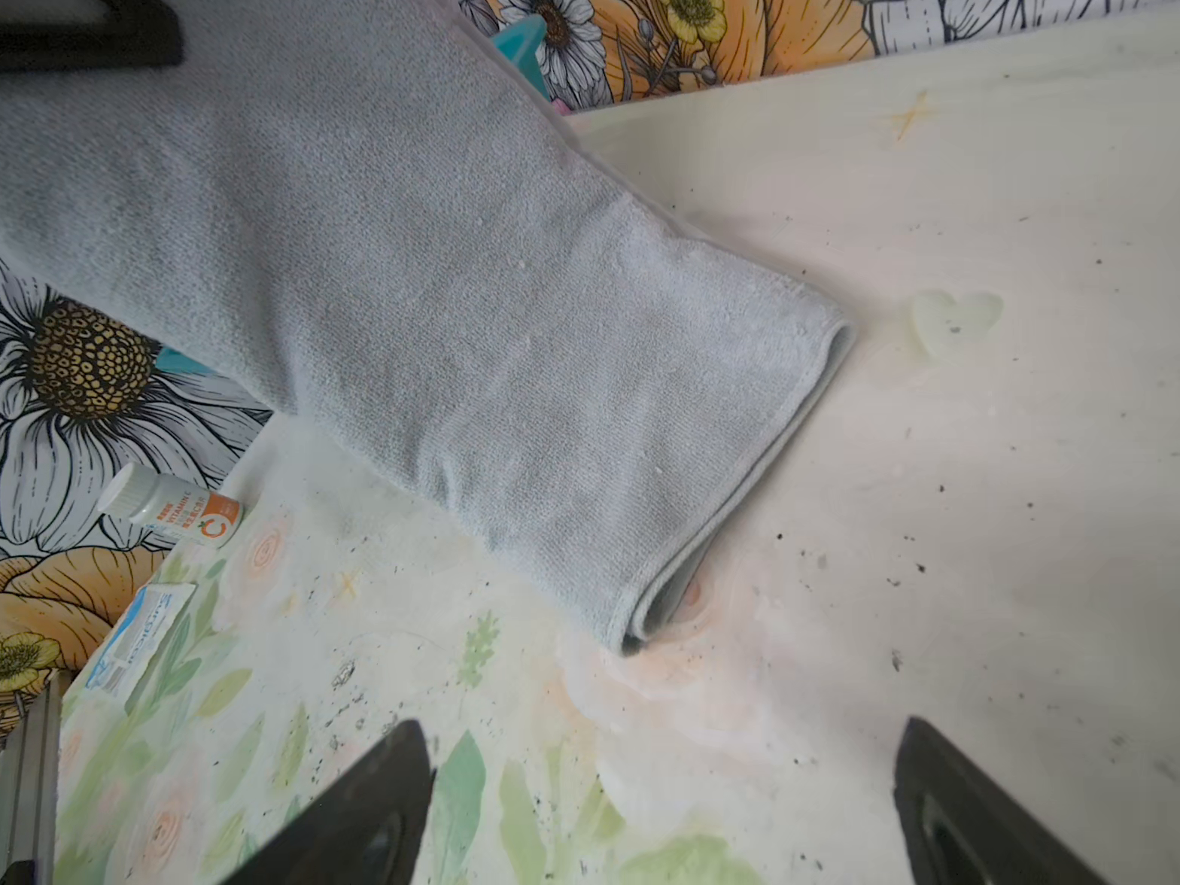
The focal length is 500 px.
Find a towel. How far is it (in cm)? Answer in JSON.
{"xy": [326, 202], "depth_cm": 21.4}
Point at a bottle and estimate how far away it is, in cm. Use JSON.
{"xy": [160, 500], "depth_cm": 41.5}
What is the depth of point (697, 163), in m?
0.351
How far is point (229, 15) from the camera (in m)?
0.188
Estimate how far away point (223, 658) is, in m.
0.371
